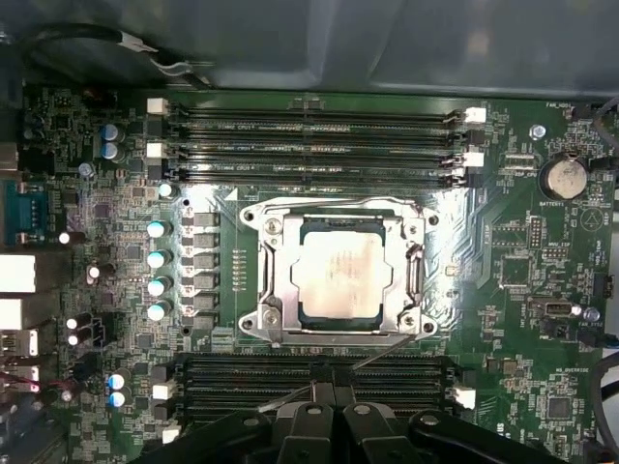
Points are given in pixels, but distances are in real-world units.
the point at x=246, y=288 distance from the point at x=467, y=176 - 123 mm
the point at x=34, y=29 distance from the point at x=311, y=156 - 119 mm
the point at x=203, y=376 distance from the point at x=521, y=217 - 186 mm
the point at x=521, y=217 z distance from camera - 200 mm
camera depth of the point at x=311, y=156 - 193 mm
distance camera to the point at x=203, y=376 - 197 mm
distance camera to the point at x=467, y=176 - 181 mm
